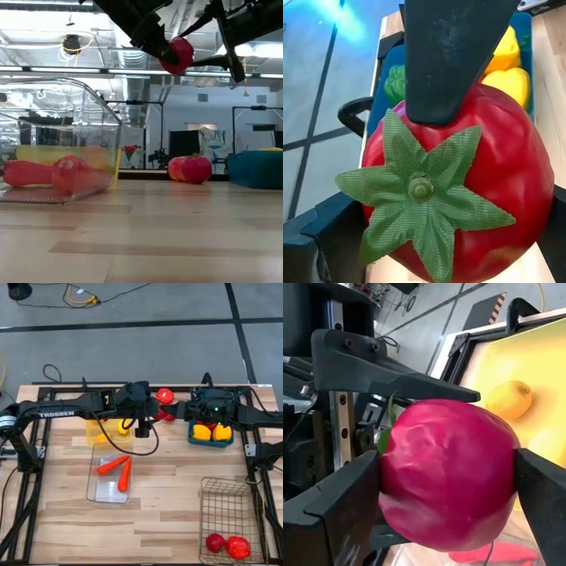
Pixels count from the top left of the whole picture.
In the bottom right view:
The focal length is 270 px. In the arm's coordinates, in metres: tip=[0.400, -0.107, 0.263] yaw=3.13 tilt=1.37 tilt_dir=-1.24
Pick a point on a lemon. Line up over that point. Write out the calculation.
Lemon: pixel (509, 398)
Going straight down, the gripper lands at: (447, 462)
Error right in the image: about -0.088 m, ignoring height (the point only appears right of the landing spot because of the viewpoint)
Error up in the image: about 0.262 m
Image right, in the arm's axes = (cos(yaw), sin(yaw)) = (cos(3.13), sin(3.13)) = (-1.000, 0.012)
Image up, in the arm's axes = (-sin(yaw), cos(yaw)) = (-0.012, -1.000)
Move = error right * image right + error up * image up = -0.088 * (-1.000, 0.012) + 0.262 * (-0.012, -1.000) = (0.085, -0.263) m
New position = tip + move = (0.400, -0.107) + (0.085, -0.263) = (0.485, -0.370) m
Length of the move = sqrt(0.085^2 + (-0.263)^2) = 0.276 m
Lined up before the move (within 0.02 m)? 0.276 >= 0.02, so no
